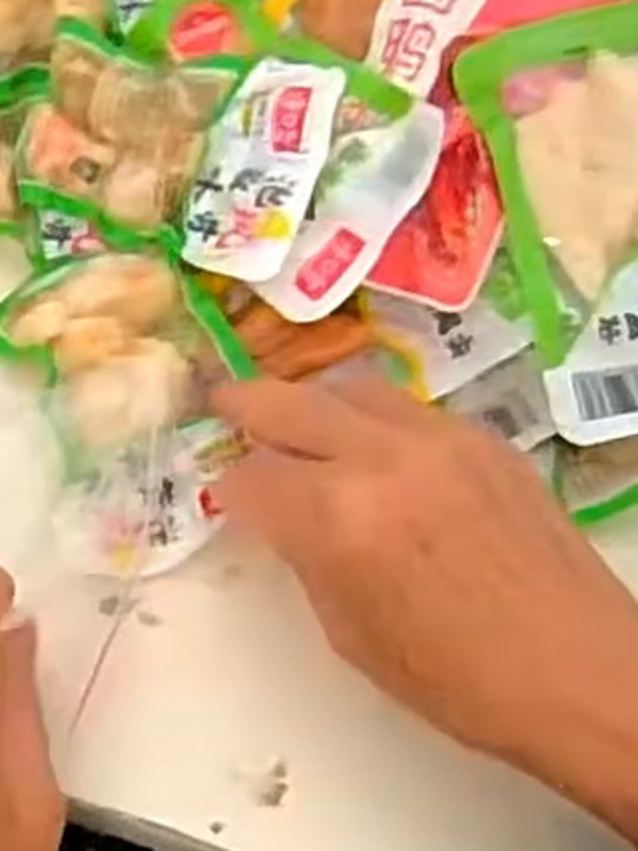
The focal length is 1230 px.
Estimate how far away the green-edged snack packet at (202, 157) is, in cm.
43.3
